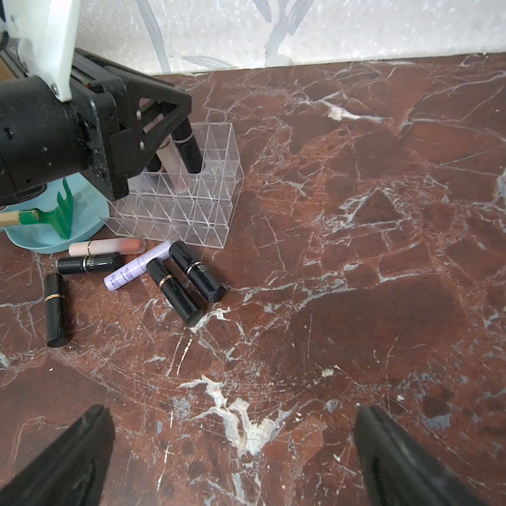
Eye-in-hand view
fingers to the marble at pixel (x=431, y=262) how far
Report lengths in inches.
Looks like 9.5 in.

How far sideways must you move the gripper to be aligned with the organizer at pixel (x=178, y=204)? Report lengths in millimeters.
It's 66 mm to the left.

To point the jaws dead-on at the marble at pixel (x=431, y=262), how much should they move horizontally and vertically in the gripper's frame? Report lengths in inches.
It's 6.9 in to the right and 1.2 in down.

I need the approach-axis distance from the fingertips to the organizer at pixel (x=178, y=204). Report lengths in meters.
0.264 m or so.

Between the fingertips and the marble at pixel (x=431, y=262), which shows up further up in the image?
The marble at pixel (x=431, y=262) is further up in the image.

